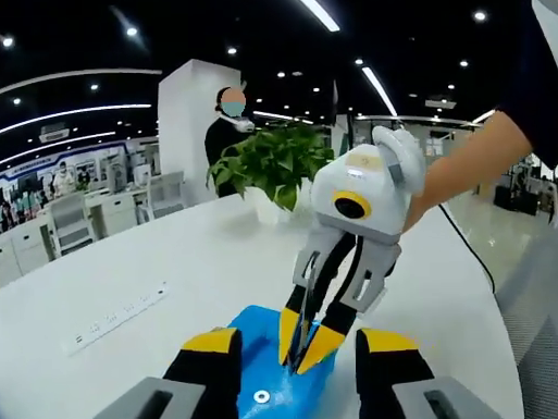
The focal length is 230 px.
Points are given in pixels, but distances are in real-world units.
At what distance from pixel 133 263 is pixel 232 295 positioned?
336 millimetres

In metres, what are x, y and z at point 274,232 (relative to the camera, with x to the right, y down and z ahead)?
(-0.013, 0.067, 0.677)

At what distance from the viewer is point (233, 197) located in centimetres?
131.4

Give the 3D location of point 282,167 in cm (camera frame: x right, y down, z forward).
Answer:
(0.8, -12.0, 64.2)

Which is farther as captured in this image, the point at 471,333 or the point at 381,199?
the point at 471,333

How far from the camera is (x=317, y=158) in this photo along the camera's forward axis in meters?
0.660

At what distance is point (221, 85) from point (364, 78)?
2807 mm

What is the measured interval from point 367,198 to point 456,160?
0.150m

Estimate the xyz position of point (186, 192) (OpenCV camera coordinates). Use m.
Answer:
(-1.278, -0.254, 2.995)

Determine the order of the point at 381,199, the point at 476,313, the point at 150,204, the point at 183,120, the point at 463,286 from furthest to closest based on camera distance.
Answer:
1. the point at 183,120
2. the point at 150,204
3. the point at 463,286
4. the point at 476,313
5. the point at 381,199

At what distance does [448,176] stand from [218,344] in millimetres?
253

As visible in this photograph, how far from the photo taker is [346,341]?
25.0 centimetres

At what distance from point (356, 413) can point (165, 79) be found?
425.4 centimetres

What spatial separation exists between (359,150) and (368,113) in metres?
6.143

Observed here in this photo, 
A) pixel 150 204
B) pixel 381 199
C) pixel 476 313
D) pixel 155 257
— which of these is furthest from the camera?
pixel 150 204

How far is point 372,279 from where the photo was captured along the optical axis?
165mm

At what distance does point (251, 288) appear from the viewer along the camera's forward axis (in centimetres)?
39.3

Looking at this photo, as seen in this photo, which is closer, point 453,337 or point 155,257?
point 453,337

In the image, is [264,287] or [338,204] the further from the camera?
[264,287]

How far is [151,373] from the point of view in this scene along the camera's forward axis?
198 millimetres

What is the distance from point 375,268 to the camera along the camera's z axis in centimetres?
16.8

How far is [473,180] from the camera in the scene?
0.186 m

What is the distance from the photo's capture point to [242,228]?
746mm
